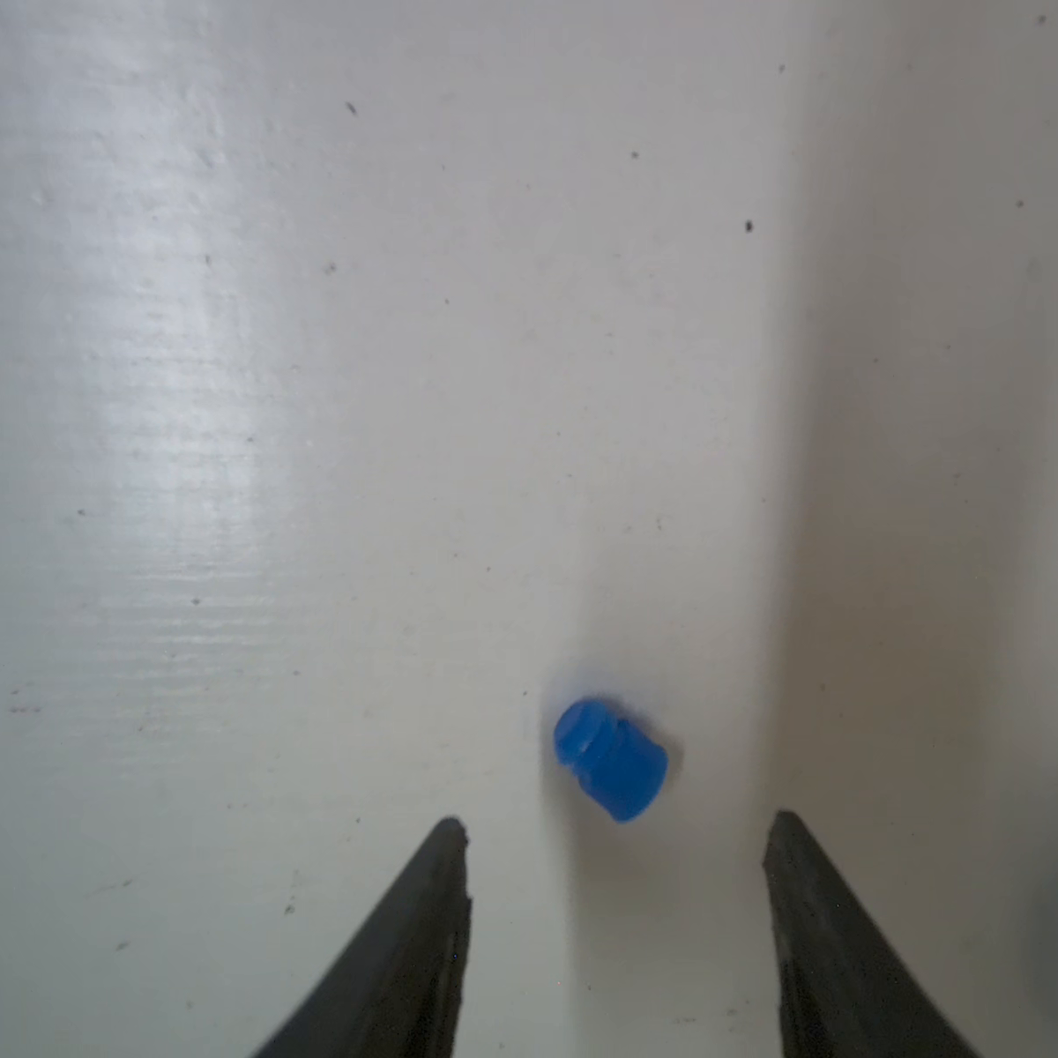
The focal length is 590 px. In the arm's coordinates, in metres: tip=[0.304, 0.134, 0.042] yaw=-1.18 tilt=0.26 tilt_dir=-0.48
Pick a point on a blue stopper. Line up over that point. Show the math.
Blue stopper: at (617, 765)
Going straight down, the gripper lands at: (581, 742)
Offset right in the picture ≈ 0.008 m
Offset up in the picture ≈ -0.005 m
Picture right, in the arm's axes = (cos(yaw), sin(yaw)) = (cos(-1.18), sin(-1.18)) = (0.381, -0.925)
Picture up, in the arm's axes = (-sin(yaw), cos(yaw)) = (0.925, 0.381)
Move = offset right × picture right + offset up × picture up = 0.008 × (0.381, -0.925) + (-0.005) × (0.925, 0.381) = (-0.002, -0.009) m
Goal = tip + move = (0.304, 0.134) + (-0.002, -0.009) = (0.302, 0.125) m
Length of the move = √((-0.002)² + (-0.009)²) = 0.009 m
Lined up to begin with (within 0.02 m)? 0.009 < 0.02, so yes
